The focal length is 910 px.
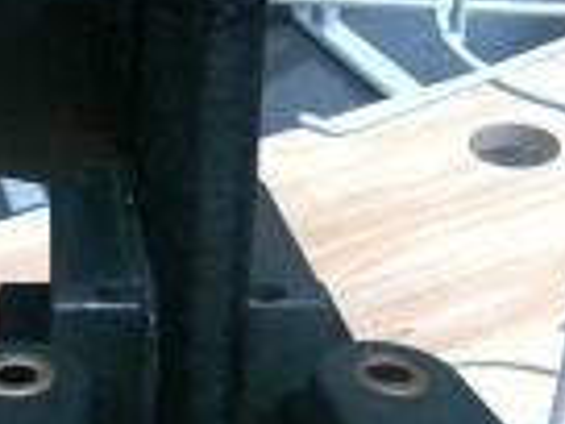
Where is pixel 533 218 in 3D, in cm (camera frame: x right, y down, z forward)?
(12.8, 0.3, 52.1)

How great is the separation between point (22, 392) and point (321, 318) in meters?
0.03

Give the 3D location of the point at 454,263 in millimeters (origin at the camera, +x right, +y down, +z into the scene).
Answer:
(84, 26, 493)

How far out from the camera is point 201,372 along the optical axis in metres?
0.08

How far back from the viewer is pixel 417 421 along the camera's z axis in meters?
0.07

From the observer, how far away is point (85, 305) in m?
0.08

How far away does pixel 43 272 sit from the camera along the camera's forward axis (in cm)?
49.0

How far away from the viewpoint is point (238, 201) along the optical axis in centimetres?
7.2

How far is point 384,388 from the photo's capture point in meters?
0.08

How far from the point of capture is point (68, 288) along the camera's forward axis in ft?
0.27

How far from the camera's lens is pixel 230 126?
0.07 metres

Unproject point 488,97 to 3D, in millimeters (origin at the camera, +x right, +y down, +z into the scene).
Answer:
(126, -73, 623)

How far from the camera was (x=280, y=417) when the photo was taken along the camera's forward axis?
85mm
